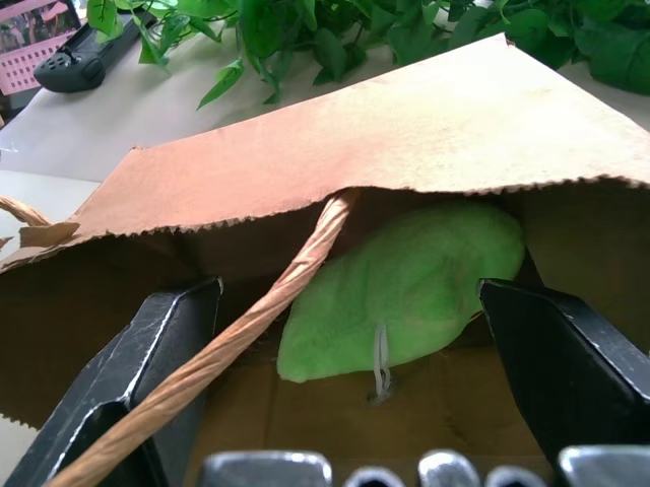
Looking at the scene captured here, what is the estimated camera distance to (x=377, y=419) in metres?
0.154

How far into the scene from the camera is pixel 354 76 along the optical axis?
0.337 meters

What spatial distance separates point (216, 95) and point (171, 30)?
6.68 inches

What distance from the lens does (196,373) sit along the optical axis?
6.0 centimetres

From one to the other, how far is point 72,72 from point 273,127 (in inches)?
19.06

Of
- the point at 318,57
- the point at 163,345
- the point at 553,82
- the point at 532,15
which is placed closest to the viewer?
the point at 163,345

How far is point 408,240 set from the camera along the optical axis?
13.3cm

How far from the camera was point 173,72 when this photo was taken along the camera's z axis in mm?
477

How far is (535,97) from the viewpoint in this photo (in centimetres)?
10.6

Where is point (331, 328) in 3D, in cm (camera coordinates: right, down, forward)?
(0.4, 3.0, 14.4)

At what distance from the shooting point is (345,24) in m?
0.342

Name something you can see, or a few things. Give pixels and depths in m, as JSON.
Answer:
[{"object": "green plush toy", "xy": [406, 288], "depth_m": 0.132}]

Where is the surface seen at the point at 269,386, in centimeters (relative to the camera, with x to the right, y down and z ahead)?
(-2.2, 6.2, 17.4)

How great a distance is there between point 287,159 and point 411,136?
0.121 ft

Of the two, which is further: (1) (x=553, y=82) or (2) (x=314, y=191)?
(1) (x=553, y=82)

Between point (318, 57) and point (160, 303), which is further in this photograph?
point (318, 57)

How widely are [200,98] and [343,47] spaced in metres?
0.166

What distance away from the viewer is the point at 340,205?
80 millimetres
